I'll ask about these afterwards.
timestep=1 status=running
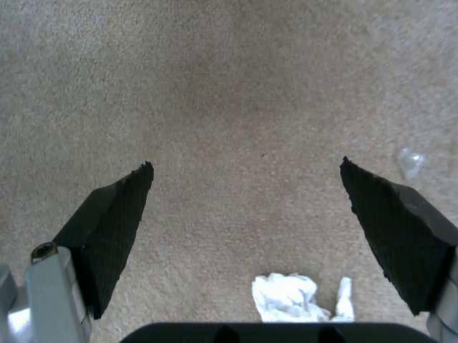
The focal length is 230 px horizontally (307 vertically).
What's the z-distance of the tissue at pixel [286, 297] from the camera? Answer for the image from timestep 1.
21.0 cm

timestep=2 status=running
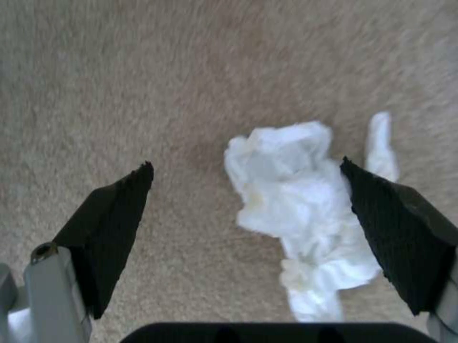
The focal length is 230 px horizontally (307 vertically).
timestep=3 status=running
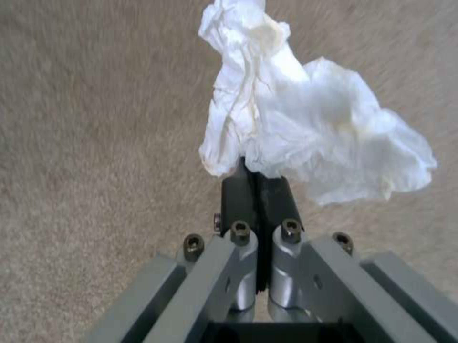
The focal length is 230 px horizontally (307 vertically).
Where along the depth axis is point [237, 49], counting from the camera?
11.7 cm

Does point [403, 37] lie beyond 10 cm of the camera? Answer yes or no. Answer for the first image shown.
yes

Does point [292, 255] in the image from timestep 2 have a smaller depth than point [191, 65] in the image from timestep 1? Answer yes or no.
yes

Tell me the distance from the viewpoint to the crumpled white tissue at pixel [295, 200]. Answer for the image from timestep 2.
12.5 cm

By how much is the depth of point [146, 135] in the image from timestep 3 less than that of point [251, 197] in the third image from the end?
4.8 cm

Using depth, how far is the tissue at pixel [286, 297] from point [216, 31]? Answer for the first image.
20.1 cm

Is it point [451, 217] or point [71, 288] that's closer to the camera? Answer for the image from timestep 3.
point [71, 288]

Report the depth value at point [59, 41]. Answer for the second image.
14.7 cm

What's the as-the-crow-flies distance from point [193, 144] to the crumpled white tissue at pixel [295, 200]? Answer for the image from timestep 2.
6.6 cm

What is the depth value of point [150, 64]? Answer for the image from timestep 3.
17.2 cm

